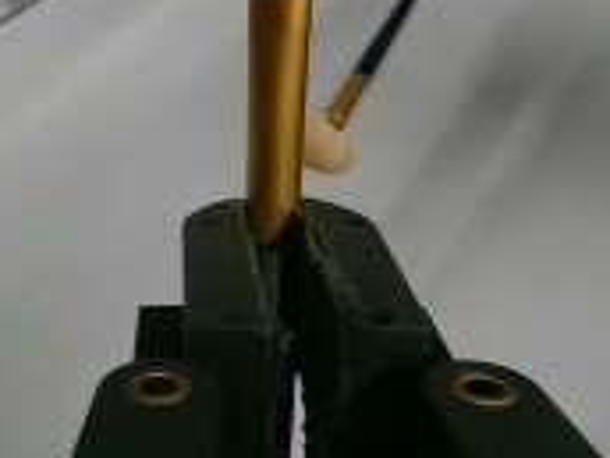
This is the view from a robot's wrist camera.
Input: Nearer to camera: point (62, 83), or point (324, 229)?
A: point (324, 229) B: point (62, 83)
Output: A
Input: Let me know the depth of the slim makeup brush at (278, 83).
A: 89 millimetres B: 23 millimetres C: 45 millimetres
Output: A
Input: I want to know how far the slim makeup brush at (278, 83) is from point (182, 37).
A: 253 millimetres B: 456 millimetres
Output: A
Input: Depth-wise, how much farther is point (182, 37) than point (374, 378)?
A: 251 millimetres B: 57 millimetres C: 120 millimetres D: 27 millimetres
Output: A
